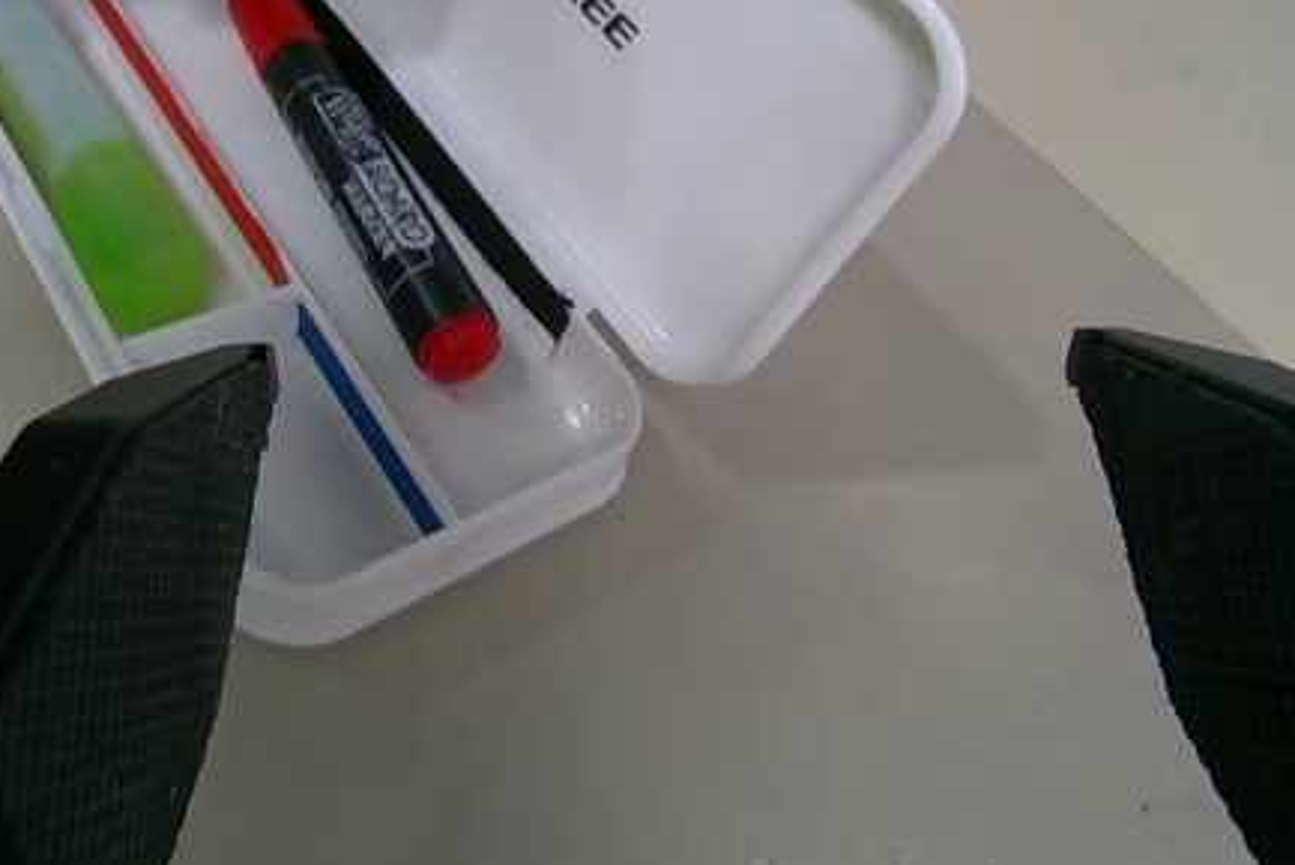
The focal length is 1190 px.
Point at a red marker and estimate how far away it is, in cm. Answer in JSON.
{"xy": [444, 321], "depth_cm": 23.2}
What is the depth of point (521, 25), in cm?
26.1
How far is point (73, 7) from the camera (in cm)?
28.8
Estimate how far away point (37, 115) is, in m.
0.236
